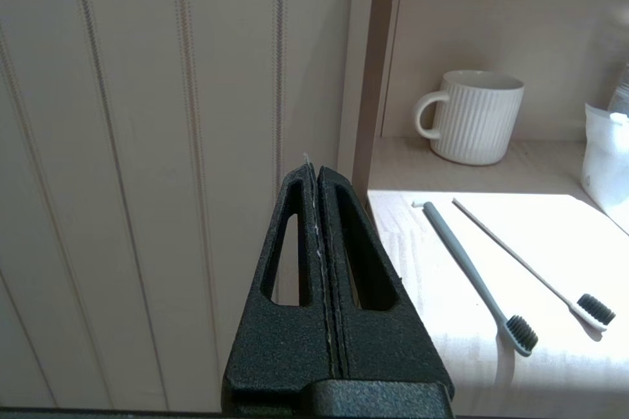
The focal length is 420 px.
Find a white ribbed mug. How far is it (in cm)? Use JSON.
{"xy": [479, 96], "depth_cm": 49.1}
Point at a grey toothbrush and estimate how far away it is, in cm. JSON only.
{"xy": [513, 326], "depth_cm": 31.6}
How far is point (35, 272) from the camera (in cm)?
72.3
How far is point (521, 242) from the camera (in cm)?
40.5
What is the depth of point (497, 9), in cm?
53.0
